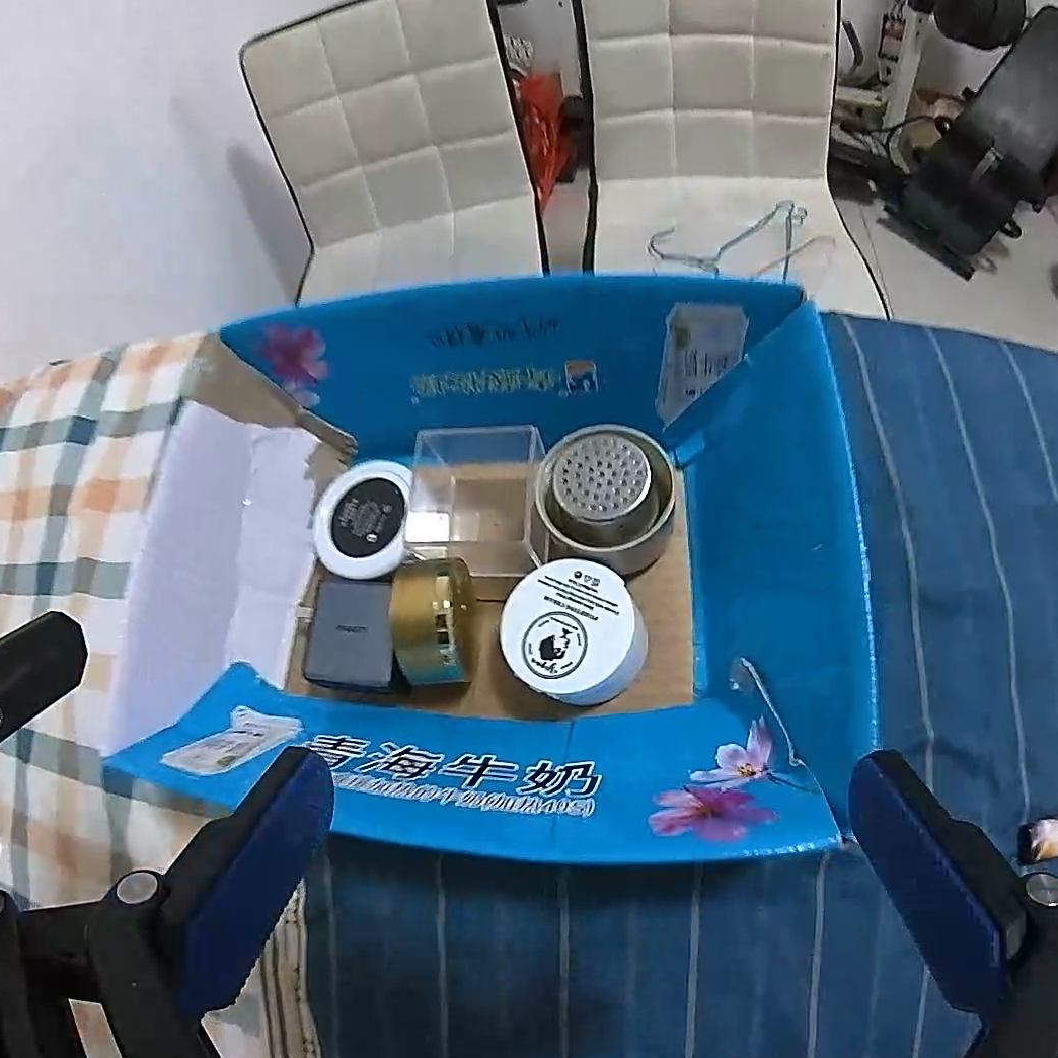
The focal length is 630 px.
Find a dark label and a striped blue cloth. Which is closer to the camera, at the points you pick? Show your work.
Dark label: at (371, 511), depth ≈ 34.6 cm
Striped blue cloth: at (748, 1032), depth ≈ 26.3 cm
Comparison: 26.3 < 34.6
Closer: striped blue cloth
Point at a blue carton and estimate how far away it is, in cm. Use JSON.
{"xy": [721, 369], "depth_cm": 31.6}
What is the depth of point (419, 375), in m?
0.335
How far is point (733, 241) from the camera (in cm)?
83.5
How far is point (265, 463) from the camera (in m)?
0.348
